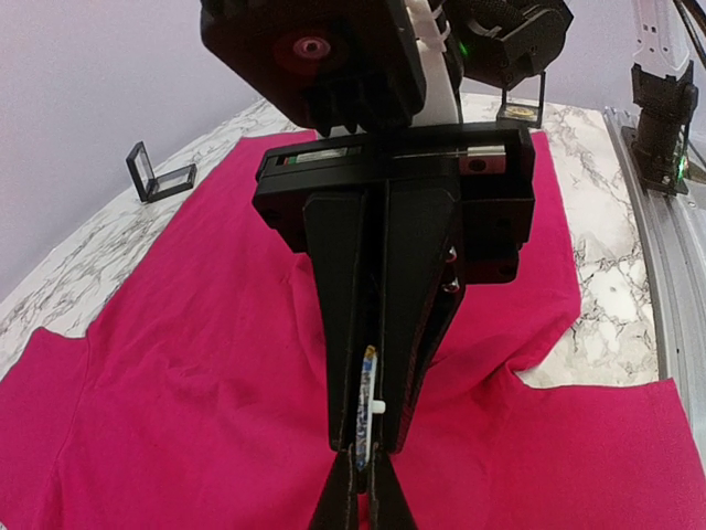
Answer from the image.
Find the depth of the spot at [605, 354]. 8.2 inches from the camera.
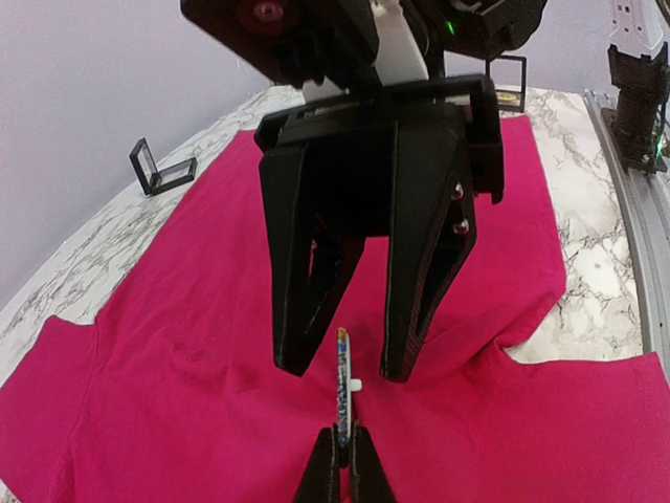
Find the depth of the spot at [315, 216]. 5.2 inches from the camera.
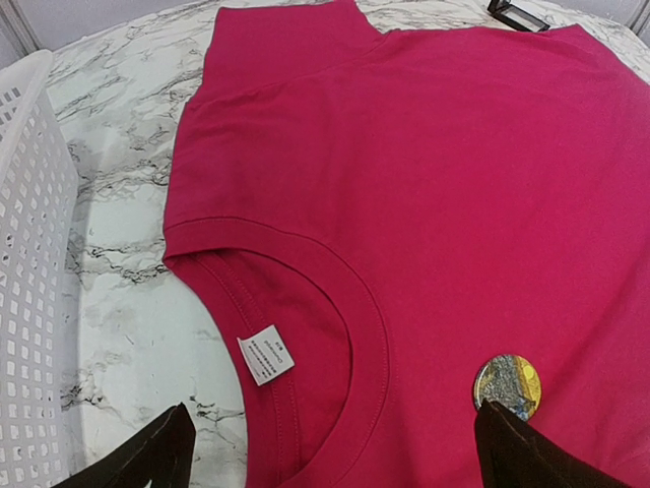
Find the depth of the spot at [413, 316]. 7.4 inches from the camera.
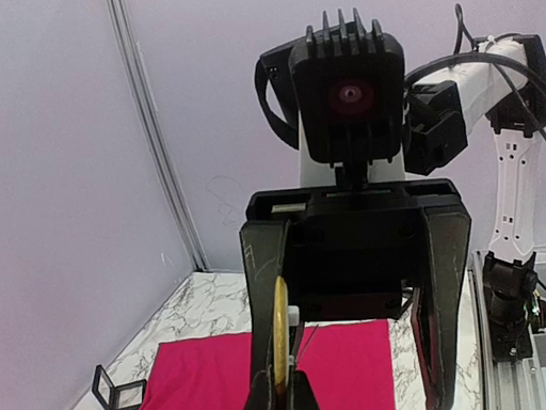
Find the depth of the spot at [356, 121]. 4.8 inches from the camera.
